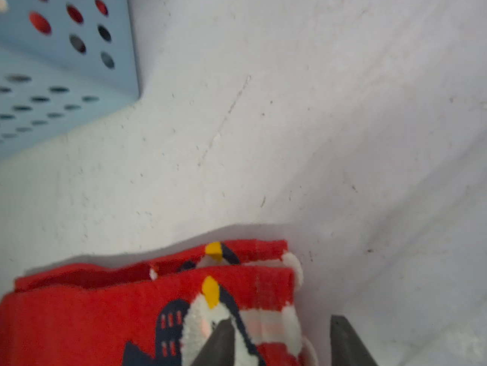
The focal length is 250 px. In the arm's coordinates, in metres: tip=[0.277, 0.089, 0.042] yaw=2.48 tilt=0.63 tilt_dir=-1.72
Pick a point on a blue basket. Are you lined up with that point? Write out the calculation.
Blue basket: at (30, 68)
Where the gripper would land if lowered straight down: (301, 304)
Error right in the image ≈ -0.105 m
Error up in the image ≈ 0.099 m
Image right, in the arm's axes = (cos(yaw), sin(yaw)) = (cos(2.48), sin(2.48)) = (-0.789, 0.614)
Image up, in the arm's axes = (-sin(yaw), cos(yaw)) = (-0.614, -0.789)
Move = error right × image right + error up × image up = -0.105 × (-0.789, 0.614) + 0.099 × (-0.614, -0.789) = (0.022, -0.143) m
New position = tip + move = (0.277, 0.089) + (0.022, -0.143) = (0.299, -0.054) m
Distance to move = √(0.022² + (-0.143)²) = 0.145 m
Lined up (within 0.02 m)? 0.145 ≥ 0.02, so no
